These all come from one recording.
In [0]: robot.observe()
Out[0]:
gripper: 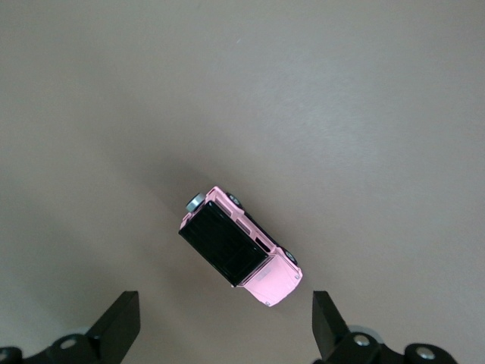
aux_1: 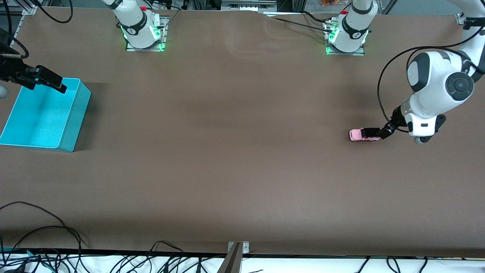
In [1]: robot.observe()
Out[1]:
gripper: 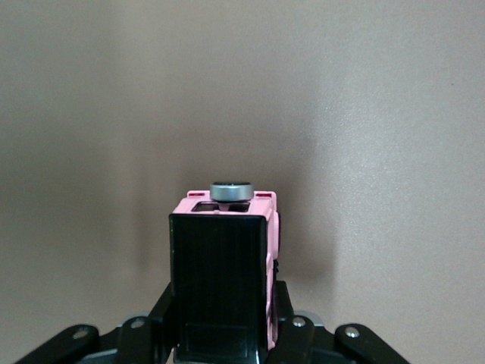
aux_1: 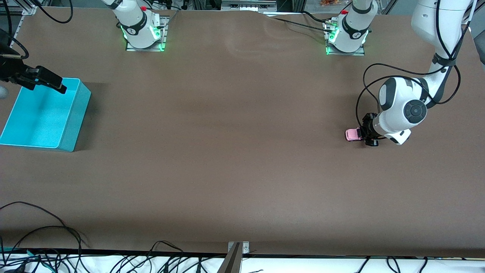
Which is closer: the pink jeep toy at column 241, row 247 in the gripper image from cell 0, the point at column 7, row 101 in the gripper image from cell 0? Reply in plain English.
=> The pink jeep toy at column 241, row 247 in the gripper image from cell 0 is nearer.
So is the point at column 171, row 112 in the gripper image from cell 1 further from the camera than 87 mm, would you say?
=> Yes.
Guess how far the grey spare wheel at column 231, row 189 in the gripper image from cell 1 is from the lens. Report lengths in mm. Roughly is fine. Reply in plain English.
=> 127 mm, roughly.
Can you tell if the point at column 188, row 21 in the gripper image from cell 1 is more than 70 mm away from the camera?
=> Yes.
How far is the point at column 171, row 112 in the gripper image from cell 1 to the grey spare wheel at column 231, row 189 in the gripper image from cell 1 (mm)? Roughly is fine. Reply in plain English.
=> I'd say 72 mm.
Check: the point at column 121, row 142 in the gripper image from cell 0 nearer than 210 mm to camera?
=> No.
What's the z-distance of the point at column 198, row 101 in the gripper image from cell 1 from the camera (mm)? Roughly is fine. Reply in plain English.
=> About 168 mm from the camera.
